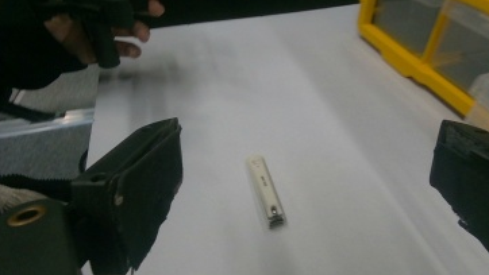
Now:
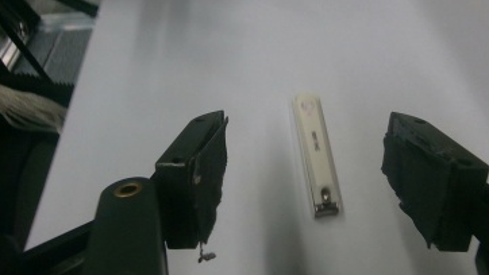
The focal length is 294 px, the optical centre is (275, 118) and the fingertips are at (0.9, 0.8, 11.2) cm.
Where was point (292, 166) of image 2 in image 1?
[251, 199]
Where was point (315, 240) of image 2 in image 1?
[270, 243]
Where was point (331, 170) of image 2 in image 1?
[276, 196]
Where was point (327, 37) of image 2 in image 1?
[264, 118]
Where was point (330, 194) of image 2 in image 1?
[276, 210]
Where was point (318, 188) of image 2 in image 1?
[268, 206]
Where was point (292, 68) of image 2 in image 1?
[243, 140]
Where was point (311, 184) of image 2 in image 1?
[263, 205]
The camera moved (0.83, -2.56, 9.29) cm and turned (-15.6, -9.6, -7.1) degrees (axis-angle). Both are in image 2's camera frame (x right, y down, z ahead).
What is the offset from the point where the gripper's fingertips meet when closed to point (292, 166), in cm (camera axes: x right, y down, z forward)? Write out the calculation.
Match in image 1: (251, 199)
Lens distortion: small
Corrected for the turn = (251, 199) rotated by (15.6, 9.6, 7.1) degrees = (296, 117)
Parallax in y = 117 - 166 = -49 px
Pixels from centre = 117 - 118 = -1 px
Depth = (focal length * move down - pixels from centre * move ahead) / parallax = (294 * (-2.56) - (-1) * 9.29) / (-49) = (-752.64 - (-9.29)) / (-49) = -743.35 / (-49) = 15.2 cm
Right of the camera = (x - centre x) * depth / focal length = (292 - 275) * 15.2 / 294 = 0.9 cm
Down from the camera = (y - centre y) * depth / focal length = (166 - 118) * 15.2 / 294 = 2.5 cm
From the fingertips = (right, down, depth) - fingertips = (0.9, 2.5, 15.2) - (0.9, 0.8, 11.2) = (0.0, 1.7, 4.0) cm
Would closing now pinch that exact spot? no
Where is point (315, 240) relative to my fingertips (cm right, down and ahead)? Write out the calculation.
Match in image 1: (270, 243)
Lens distortion: small
Corrected for the turn = (270, 243) rotated by (15.6, 9.6, 7.1) degrees = (309, 158)
Parallax in y = 158 - 240 = -82 px
Pixels from centre = 158 - 118 = 40 px
Depth = (focal length * move down - pixels from centre * move ahead) / parallax = (294 * (-2.56) - 40 * 9.29) / (-82) = (-752.64 - 371.6) / (-82) = -1124.24 / (-82) = 13.7 cm
Right of the camera = (x - centre x) * depth / focal length = (315 - 275) * 13.7 / 294 = 1.9 cm
Down from the camera = (y - centre y) * depth / focal length = (240 - 118) * 13.7 / 294 = 5.7 cm
From the fingertips = (right, down, depth) - fingertips = (1.9, 5.7, 13.7) - (0.9, 0.8, 11.2) = (1.0, 4.9, 2.5) cm
Would closing now pinch that exact spot? no
